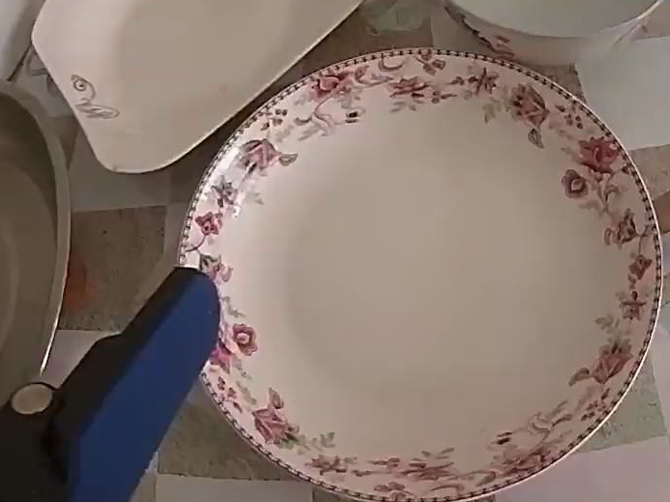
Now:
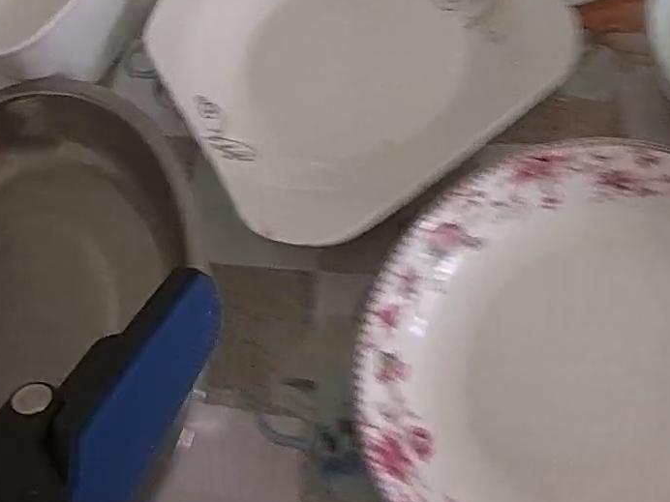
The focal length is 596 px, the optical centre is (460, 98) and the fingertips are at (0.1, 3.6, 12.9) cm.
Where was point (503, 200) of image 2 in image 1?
[307, 117]
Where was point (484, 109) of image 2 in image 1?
[297, 47]
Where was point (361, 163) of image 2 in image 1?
[199, 108]
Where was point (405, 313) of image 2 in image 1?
[223, 221]
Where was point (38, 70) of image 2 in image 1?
out of view
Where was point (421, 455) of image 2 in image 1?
[244, 349]
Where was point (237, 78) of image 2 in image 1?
[107, 58]
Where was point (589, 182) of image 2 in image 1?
[384, 93]
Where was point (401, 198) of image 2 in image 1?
[217, 124]
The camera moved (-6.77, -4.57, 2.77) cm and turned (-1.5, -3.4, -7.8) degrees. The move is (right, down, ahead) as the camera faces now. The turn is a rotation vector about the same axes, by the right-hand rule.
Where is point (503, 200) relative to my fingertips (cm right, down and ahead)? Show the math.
Same point in image 1: (307, 117)
Lens distortion: small
With the camera's turn undone = (307, 117) rotated by (1.5, 3.4, 7.8) degrees = (344, 83)
Parallax in x = 344 - 503 = -159 px
Pixels from centre = 344 - 460 = -116 px
Depth = (focal length * move right - pixels from centre * move ahead) / parallax = (596 * (-6.77) - (-116) * 2.77) / (-159) = (-4034.92 - (-321.32)) / (-159) = -3713.6 / (-159) = 23.4 cm
Right of the camera = (x - centre x) * depth / focal length = (503 - 460) * 23.4 / 596 = 1.7 cm
Down from the camera = (y - centre y) * depth / focal length = (200 - 98) * 23.4 / 596 = 4.0 cm
Offset = (right, down, depth) - fingertips = (1.7, 4.0, 23.4) - (0.1, 3.6, 12.9) = (1.6, 0.4, 10.5) cm
Would closing now pinch that exact spot? no
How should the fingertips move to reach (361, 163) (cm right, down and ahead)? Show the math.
Same point in image 1: (199, 108)
Lens distortion: too large to triangulate
Estimated depth ~ 25.0 cm
Right of the camera = (x - centre x) * depth / focal length = (361 - 460) * 25.0 / 596 = -4.2 cm
Down from the camera = (y - centre y) * depth / focal length = (163 - 98) * 25.0 / 596 = 2.7 cm
Offset = (right, down, depth) - fingertips = (-4.2, 2.7, 25.0) - (0.1, 3.6, 12.9) = (-4.3, -0.9, 12.1) cm
Would closing now pinch that exact spot? no
